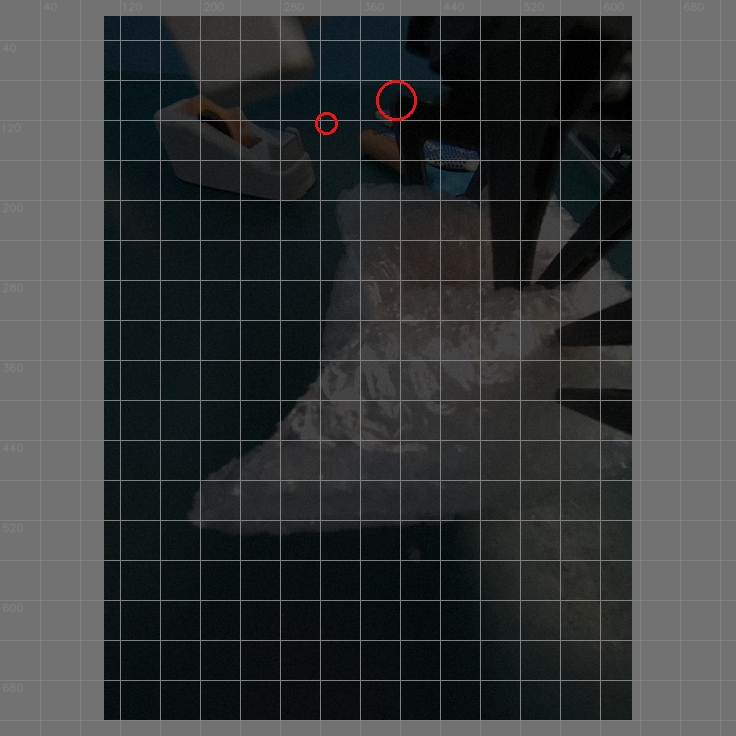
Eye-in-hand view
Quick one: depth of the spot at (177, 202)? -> About 259 mm
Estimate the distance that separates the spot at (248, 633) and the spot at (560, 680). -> About 116 mm
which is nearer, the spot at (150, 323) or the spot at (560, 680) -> The spot at (560, 680)
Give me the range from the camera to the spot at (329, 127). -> About 357 mm
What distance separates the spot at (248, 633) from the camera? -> About 119 mm
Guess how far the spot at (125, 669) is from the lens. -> About 112 mm
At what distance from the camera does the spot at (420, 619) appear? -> About 123 mm
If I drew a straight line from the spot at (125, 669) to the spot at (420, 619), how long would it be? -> About 105 mm
